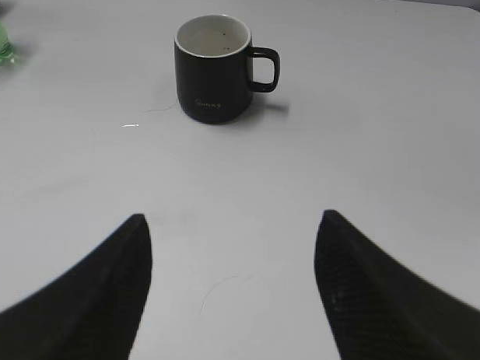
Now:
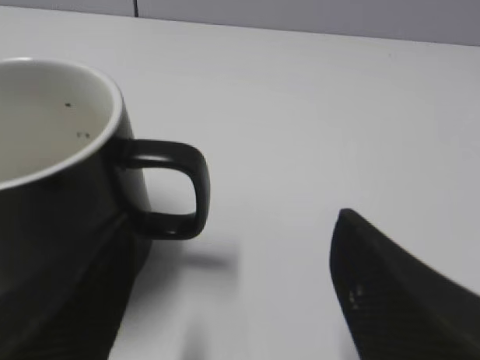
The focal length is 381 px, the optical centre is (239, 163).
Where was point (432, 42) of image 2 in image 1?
[430, 3]
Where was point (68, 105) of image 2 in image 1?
[224, 34]
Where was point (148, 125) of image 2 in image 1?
hidden
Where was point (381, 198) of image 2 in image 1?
[362, 88]
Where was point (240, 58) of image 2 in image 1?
[298, 13]
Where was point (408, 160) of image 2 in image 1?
[383, 72]
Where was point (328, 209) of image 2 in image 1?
[334, 91]
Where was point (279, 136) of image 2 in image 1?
[315, 57]
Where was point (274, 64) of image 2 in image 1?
[318, 17]
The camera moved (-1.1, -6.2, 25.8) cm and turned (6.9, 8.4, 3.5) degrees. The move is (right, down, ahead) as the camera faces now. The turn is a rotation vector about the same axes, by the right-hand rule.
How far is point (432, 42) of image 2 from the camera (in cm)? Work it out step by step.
Match in image 1: (430, 3)
Lens distortion: small
With the camera's turn undone = (430, 3) rotated by (-6.9, -8.4, -3.5) degrees = (351, 53)
Shift in x = 351 − 432 = -81 px
Pixels from centre = 351 − 239 = 112 px
Depth = (focal length × move right − pixels from centre × move ahead) / shift = (381 × (-1.1) − 112 × 25.8) / (-81) = (-419.1 − 2889.6) / (-81) = -3308.7 / (-81) = 40.8 cm
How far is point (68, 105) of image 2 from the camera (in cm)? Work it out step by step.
Match in image 1: (224, 34)
Lens distortion: small
With the camera's turn undone = (224, 34) rotated by (-6.9, -8.4, -3.5) degrees = (162, 84)
Shift in x = 162 − 68 = 94 px
Pixels from centre = 162 − 239 = -77 px
Depth = (focal length × move right − pixels from centre × move ahead) / shift = (381 × (-1.1) − (-77) × 25.8) / 94 = (-419.1 − (-1986.6)) / 94 = 1567.5 / 94 = 16.7 cm
